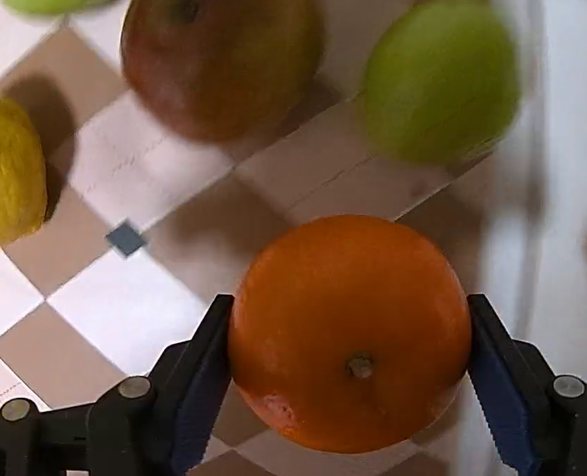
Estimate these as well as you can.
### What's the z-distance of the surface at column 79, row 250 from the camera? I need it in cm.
16.8 cm

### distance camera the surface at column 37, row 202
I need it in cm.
13.7 cm

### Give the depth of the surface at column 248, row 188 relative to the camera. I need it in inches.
6.5 in

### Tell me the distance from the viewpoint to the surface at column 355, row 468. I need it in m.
0.182 m

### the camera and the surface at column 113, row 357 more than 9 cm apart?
Yes

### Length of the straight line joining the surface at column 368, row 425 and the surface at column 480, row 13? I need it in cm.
12.5 cm

